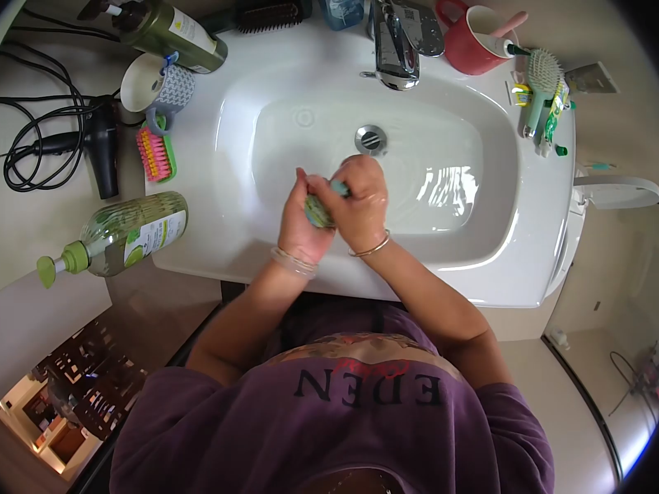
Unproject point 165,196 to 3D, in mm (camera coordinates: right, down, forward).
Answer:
(-270, -85, 351)

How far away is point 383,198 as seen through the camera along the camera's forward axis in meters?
0.29

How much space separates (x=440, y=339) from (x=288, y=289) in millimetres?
207

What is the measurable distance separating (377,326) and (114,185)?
0.54 m

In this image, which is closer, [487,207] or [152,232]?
[152,232]

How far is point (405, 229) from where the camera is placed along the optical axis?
47.2 centimetres

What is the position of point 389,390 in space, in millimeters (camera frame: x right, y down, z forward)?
(54, 124, 190)

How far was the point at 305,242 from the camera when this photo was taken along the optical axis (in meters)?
0.32

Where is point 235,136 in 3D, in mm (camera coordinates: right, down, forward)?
(-155, -186, 377)

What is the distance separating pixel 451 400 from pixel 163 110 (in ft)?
1.72

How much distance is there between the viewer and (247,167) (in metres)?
0.42

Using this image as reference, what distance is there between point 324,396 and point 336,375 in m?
0.02

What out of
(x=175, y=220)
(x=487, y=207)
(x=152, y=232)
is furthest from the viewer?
(x=487, y=207)

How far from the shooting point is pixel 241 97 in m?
0.35

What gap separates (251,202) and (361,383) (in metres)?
0.36

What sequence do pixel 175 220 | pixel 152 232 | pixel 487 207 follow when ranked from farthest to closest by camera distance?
pixel 487 207, pixel 175 220, pixel 152 232

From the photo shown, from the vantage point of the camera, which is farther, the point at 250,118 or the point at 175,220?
the point at 250,118

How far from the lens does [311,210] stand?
32.8 centimetres

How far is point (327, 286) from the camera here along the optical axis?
39.8cm

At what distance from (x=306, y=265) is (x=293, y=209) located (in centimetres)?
7.4

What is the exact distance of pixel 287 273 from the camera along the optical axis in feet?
1.04

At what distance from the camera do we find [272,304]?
1.035ft
